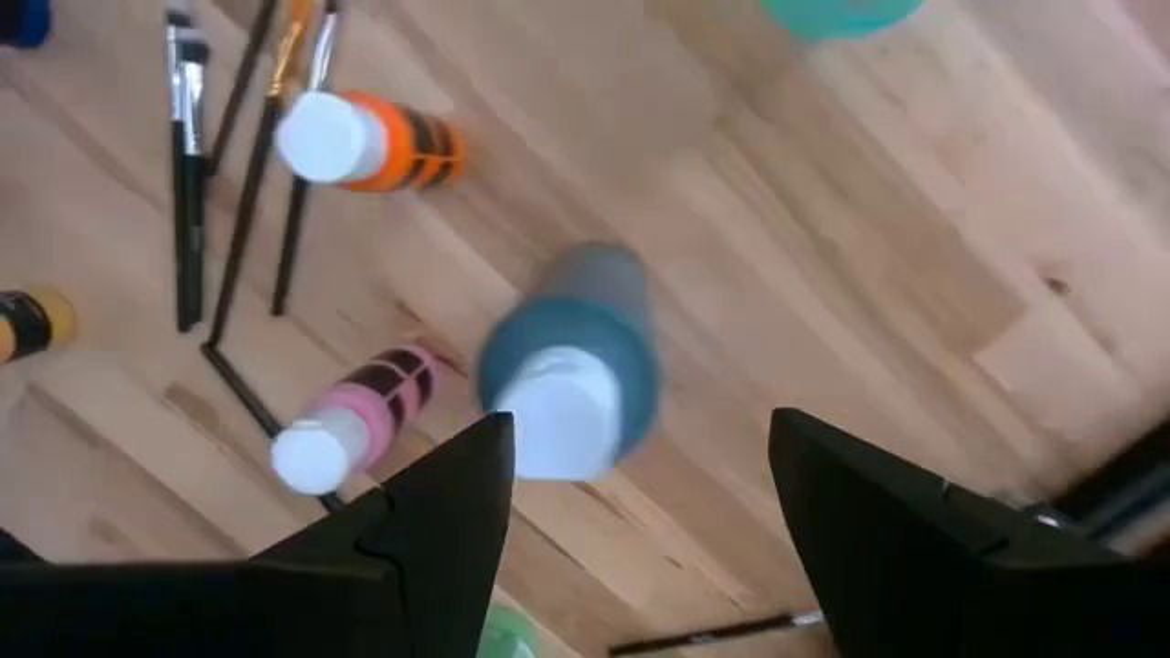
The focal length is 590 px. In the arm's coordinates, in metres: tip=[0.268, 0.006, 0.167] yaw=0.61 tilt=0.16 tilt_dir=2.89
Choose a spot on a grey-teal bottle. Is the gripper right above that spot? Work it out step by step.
Grey-teal bottle: pixel (576, 373)
Spot straight below the gripper: (659, 280)
Error right in the picture: about -0.017 m
Error up in the picture: about 0.004 m
Picture right, in the arm's axes = (cos(yaw), sin(yaw)) = (cos(0.61), sin(0.61)) = (0.820, 0.573)
Picture up, in the arm's axes = (-sin(yaw), cos(yaw)) = (-0.573, 0.820)
Move = error right * picture right + error up * picture up = -0.017 * (0.820, 0.573) + 0.004 * (-0.573, 0.820) = (-0.016, -0.006) m
Goal = tip + move = (0.268, 0.006) + (-0.016, -0.006) = (0.252, 0.000) m
Length of the move = sqrt((-0.016)^2 + (-0.006)^2) = 0.017 m
Lined up (within 0.02 m)? 0.017 < 0.02, so yes
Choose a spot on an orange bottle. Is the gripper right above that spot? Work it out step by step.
Orange bottle: pixel (357, 139)
Spot straight below the gripper: (659, 280)
Error right in the picture: about -0.091 m
Error up in the picture: about 0.058 m
Picture right, in the arm's axes = (cos(yaw), sin(yaw)) = (cos(0.61), sin(0.61)) = (0.820, 0.573)
Picture up, in the arm's axes = (-sin(yaw), cos(yaw)) = (-0.573, 0.820)
Move = error right * picture right + error up * picture up = -0.091 * (0.820, 0.573) + 0.058 * (-0.573, 0.820) = (-0.108, -0.005) m
Goal = tip + move = (0.268, 0.006) + (-0.108, -0.005) = (0.160, 0.001) m
Length of the move = sqrt((-0.108)^2 + (-0.005)^2) = 0.108 m
Lined up (within 0.02 m)? 0.108 >= 0.02, so no
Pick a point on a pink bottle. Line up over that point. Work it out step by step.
Pink bottle: pixel (350, 424)
Spot straight below the gripper: (659, 280)
Error right in the picture: about -0.109 m
Error up in the picture: about -0.041 m
Picture right, in the arm's axes = (cos(yaw), sin(yaw)) = (cos(0.61), sin(0.61)) = (0.820, 0.573)
Picture up, in the arm's axes = (-sin(yaw), cos(yaw)) = (-0.573, 0.820)
Move = error right * picture right + error up * picture up = -0.109 * (0.820, 0.573) + (-0.041) * (-0.573, 0.820) = (-0.066, -0.096) m
Goal = tip + move = (0.268, 0.006) + (-0.066, -0.096) = (0.202, -0.090) m
Length of the move = sqrt((-0.066)^2 + (-0.096)^2) = 0.116 m
Lined up to begin with (within 0.02 m)? 0.116 >= 0.02, so no
